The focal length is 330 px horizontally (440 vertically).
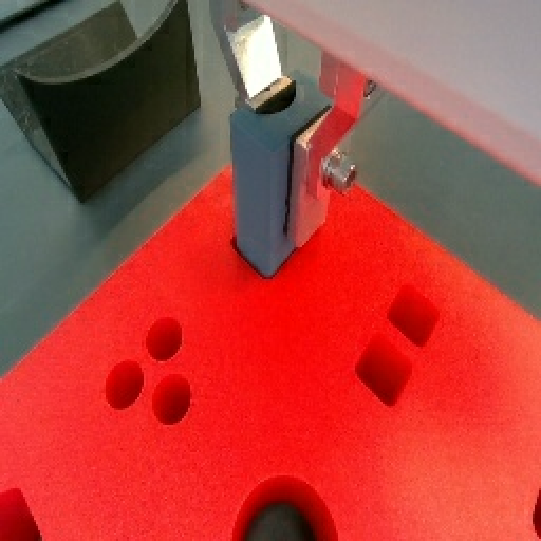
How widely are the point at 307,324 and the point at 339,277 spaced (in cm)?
2.4

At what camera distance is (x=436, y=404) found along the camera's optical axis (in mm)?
125

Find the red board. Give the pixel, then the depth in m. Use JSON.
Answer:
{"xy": [254, 415], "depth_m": 0.124}

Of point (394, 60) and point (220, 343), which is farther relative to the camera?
point (220, 343)

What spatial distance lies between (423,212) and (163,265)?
18.0 cm

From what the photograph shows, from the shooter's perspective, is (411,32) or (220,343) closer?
(411,32)

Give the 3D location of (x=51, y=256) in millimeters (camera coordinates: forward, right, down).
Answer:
(218, -141, -8)

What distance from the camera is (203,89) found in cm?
29.7

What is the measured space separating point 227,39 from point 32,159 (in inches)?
8.79

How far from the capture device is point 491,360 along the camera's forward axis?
13.3 cm

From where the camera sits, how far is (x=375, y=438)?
4.73 inches

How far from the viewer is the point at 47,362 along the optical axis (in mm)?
134

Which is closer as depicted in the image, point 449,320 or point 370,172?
point 449,320

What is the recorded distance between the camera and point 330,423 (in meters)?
0.122

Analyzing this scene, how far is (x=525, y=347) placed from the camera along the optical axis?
0.135m

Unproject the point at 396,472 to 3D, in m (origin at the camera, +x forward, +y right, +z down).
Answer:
(0.115, 0.046, 0.052)

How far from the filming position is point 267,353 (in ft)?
0.442

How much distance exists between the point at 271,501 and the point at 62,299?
0.159m
